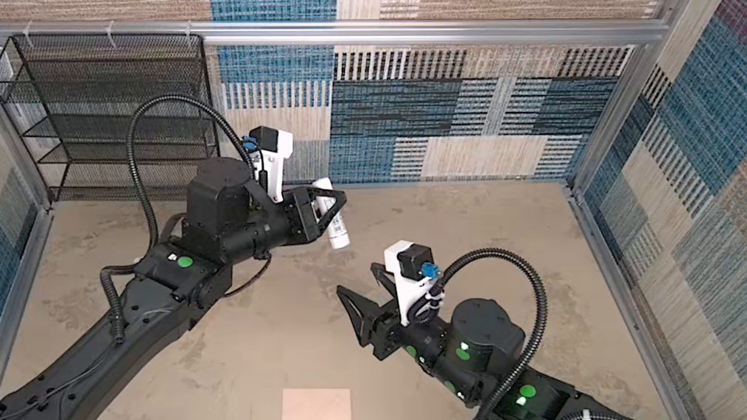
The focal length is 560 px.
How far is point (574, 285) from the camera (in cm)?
106.2
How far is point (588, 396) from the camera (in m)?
0.554
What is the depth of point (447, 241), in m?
1.139
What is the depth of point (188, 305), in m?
0.554
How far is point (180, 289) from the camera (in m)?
0.548
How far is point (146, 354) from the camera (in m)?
0.532
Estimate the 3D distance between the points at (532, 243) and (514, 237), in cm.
3.5
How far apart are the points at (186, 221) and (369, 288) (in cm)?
54.3
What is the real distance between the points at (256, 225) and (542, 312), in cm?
31.3
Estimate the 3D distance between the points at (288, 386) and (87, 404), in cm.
44.0
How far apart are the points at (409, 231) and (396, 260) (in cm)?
55.4
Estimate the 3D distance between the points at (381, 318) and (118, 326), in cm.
30.3
